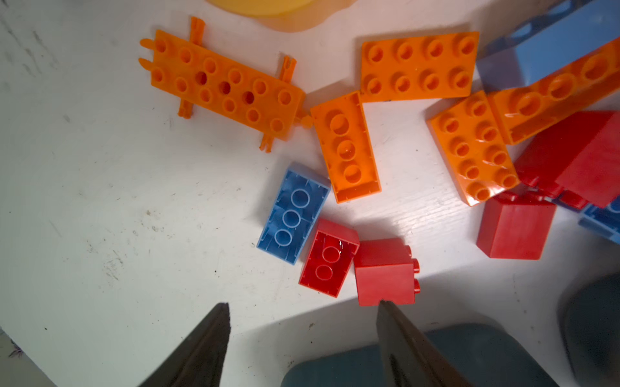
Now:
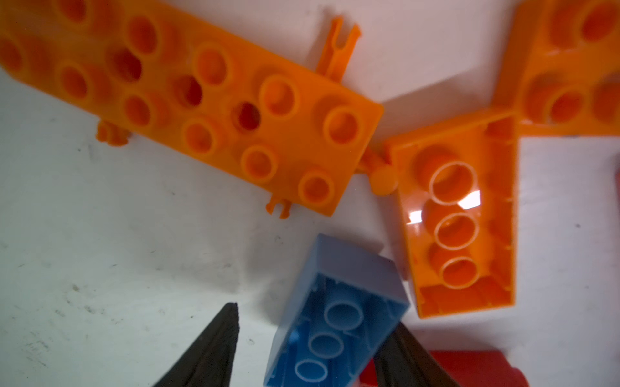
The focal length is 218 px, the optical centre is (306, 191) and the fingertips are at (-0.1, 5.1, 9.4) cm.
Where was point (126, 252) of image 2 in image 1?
[182, 184]
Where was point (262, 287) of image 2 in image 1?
[258, 202]
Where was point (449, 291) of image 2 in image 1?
[352, 189]
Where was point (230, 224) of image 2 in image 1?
[240, 160]
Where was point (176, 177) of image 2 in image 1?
[213, 134]
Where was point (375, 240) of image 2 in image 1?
[316, 165]
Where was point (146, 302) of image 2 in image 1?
[190, 220]
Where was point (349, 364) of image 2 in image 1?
[303, 231]
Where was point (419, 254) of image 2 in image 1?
[334, 167]
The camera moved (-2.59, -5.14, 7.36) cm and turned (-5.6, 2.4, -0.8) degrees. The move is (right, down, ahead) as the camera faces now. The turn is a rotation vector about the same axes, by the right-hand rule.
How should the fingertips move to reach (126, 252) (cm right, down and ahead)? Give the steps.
In image 1: (182, 184)
Lens distortion: small
Without the rotation = (182, 184) rotated by (5.6, -2.4, 0.8) degrees = (169, 160)
Disparity in y = 160 − 252 = -92 px
Pixels from centre = 160 − 191 = -31 px
Depth = (focal length × move down − pixels from centre × move ahead) / disparity = (218 × (-5.14) − (-31) × 7.36) / (-92) = (-1120.52 − (-228.16)) / (-92) = -892.36 / (-92) = 9.7 cm
Right of the camera = (x − centre x) × depth / focal length = (126 − 306) × 9.7 / 218 = -8.0 cm
Down from the camera = (y − centre y) × depth / focal length = (252 − 191) × 9.7 / 218 = 2.7 cm
From the fingertips = (right, down, depth) − fingertips = (-8.0, 2.7, 9.7) − (-0.1, 5.1, 9.4) = (-7.9, -2.4, 0.3) cm
Would closing now pinch that exact spot? no
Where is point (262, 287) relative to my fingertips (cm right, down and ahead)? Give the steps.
In image 1: (258, 202)
Lens distortion: small
Without the rotation = (258, 202) rotated by (5.6, -2.4, 0.8) degrees = (248, 180)
Disparity in y = 180 − 287 = -107 px
Pixels from centre = 180 − 191 = -11 px
Depth = (focal length × move down − pixels from centre × move ahead) / disparity = (218 × (-5.14) − (-11) × 7.36) / (-107) = (-1120.52 − (-80.96)) / (-107) = -1039.56 / (-107) = 9.7 cm
Right of the camera ≈ -1.9 cm
Down from the camera ≈ 4.0 cm
From the fingertips = (right, down, depth) − fingertips = (-1.9, 4.0, 9.7) − (-0.1, 5.1, 9.4) = (-1.8, -1.1, 0.3) cm
Would closing now pinch that exact spot? maybe
